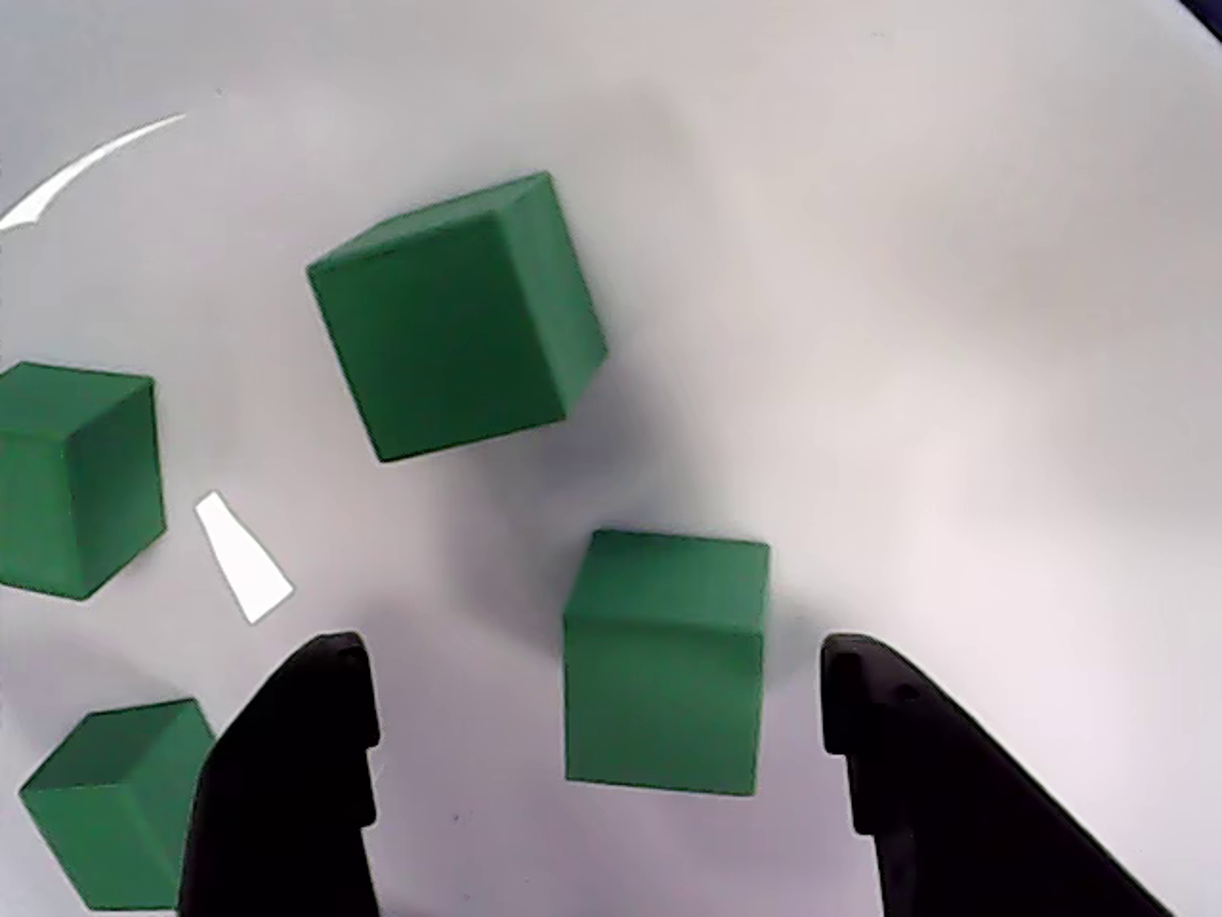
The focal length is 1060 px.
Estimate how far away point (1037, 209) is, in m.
0.097
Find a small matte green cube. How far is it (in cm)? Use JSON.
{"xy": [663, 612], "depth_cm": 10.5}
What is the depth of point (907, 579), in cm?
11.6
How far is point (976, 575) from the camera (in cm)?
11.5
